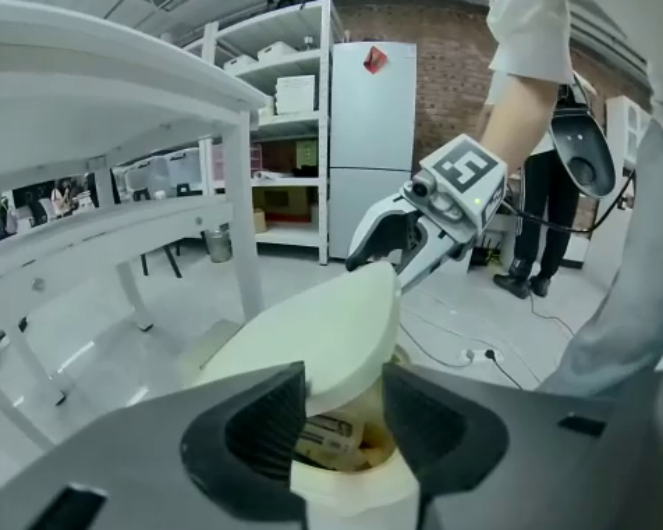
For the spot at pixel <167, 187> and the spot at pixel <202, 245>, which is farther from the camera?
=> spot at pixel <202, 245>
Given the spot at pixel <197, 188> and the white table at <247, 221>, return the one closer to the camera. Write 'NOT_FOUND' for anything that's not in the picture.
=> white table at <247, 221>
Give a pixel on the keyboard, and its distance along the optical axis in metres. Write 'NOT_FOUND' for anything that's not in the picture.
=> NOT_FOUND
